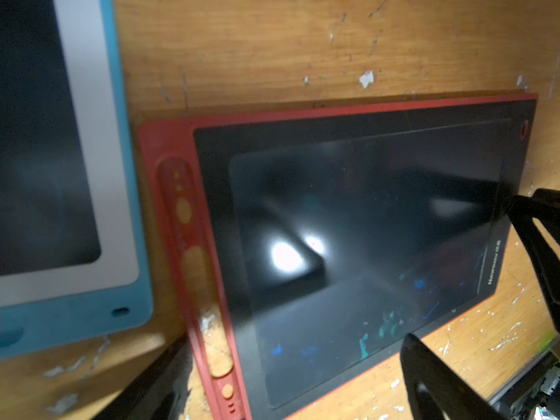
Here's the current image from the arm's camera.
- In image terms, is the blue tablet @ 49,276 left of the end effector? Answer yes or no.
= Yes.
